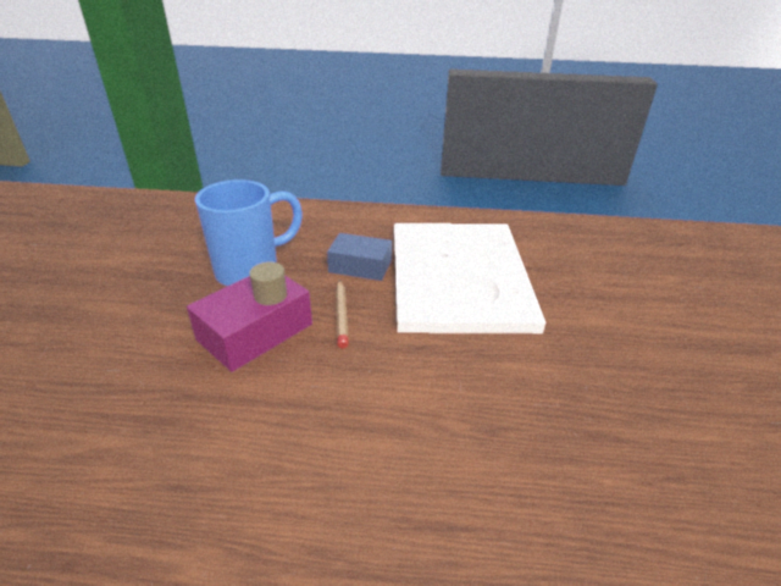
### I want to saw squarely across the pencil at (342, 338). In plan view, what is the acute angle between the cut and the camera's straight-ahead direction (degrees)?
84

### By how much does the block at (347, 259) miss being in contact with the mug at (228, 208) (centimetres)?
4.6

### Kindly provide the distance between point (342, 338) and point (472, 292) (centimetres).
16.0

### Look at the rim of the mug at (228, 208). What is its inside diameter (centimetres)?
6.6

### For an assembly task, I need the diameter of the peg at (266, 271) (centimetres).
3.1

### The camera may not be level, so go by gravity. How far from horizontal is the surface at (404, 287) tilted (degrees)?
1

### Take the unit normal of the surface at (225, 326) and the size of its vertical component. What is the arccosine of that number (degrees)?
0

